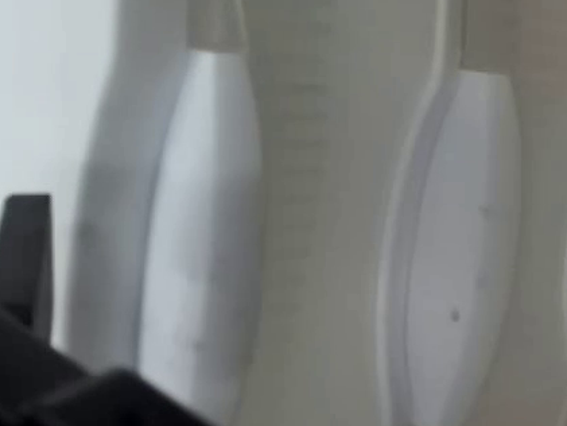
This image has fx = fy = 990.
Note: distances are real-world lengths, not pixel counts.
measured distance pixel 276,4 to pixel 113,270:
6.0 centimeters.
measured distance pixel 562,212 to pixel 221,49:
12.3 centimeters.
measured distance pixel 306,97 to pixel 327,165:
1.6 centimeters.
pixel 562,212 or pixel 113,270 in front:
Pixel 113,270.
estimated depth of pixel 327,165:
20.5 centimeters.
